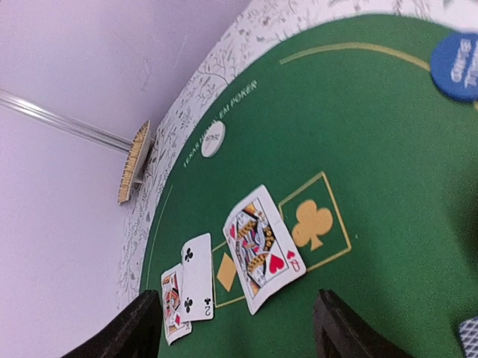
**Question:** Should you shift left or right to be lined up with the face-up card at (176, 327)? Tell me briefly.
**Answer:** Horizontally, the face-up card at (176, 327) is offset from the gripper to the left.

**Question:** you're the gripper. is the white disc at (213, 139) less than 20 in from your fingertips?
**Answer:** Yes.

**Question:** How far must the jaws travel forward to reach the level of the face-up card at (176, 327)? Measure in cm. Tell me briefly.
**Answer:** The gripper's remaining advance to be level with the face-up card at (176, 327) is 7.5 cm.

